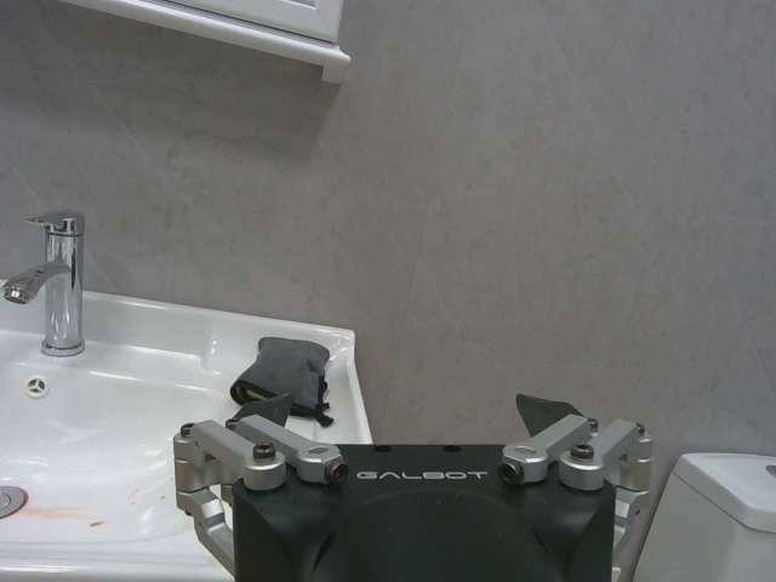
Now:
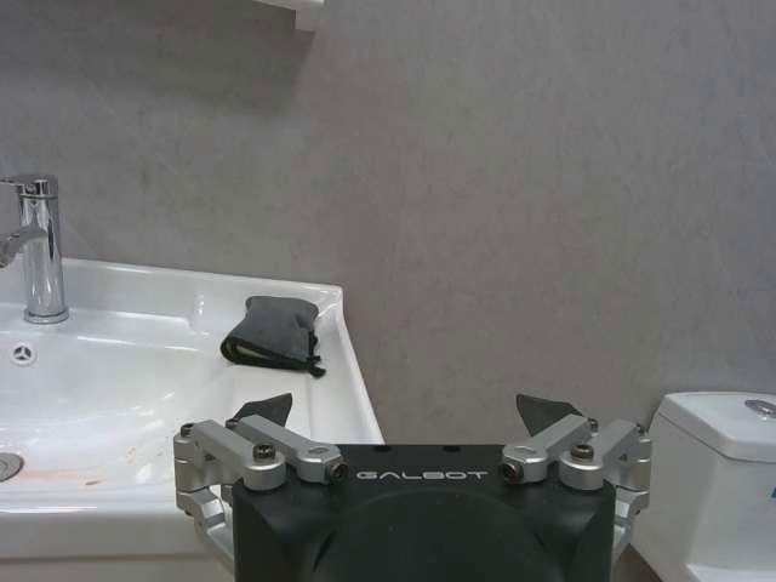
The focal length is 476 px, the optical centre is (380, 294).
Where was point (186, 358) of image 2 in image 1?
[195, 398]
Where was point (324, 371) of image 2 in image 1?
[332, 420]
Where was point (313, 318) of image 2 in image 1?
[324, 362]
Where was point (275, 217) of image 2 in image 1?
[292, 259]
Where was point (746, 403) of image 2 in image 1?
[767, 468]
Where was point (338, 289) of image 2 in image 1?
[351, 333]
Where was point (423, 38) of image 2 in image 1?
[446, 92]
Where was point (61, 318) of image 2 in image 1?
[77, 351]
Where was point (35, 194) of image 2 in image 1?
[62, 231]
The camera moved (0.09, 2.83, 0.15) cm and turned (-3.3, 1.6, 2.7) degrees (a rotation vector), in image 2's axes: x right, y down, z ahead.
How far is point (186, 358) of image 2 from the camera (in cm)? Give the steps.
Match in image 1: (195, 398)
Lens distortion: small
Corrected for the turn = (195, 398) rotated by (3.3, -1.6, -2.7) degrees = (186, 379)
Disparity in y = 379 − 358 = 21 px
Pixels from centre = 379 − 294 = 85 px
Depth = (focal length × move down − pixels from centre × move ahead) ÷ disparity = (476 × 2.83 − 85 × 0.15) ÷ 21 = (1347.08 − 12.75) ÷ 21 = 1334.33 ÷ 21 = 63.5 cm
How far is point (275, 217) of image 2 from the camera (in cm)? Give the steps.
Match in image 1: (292, 259)
Lens distortion: small
Corrected for the turn = (292, 259) rotated by (3.3, -1.6, -2.7) degrees = (275, 236)
Disparity in y = 236 − 217 = 19 px
Pixels from centre = 236 − 294 = -58 px
Depth = (focal length × move down − pixels from centre × move ahead) ÷ disparity = (476 × 2.83 − (-58) × 0.15) ÷ 19 = (1347.08 − (-8.7)) ÷ 19 = 1355.78 ÷ 19 = 71.4 cm
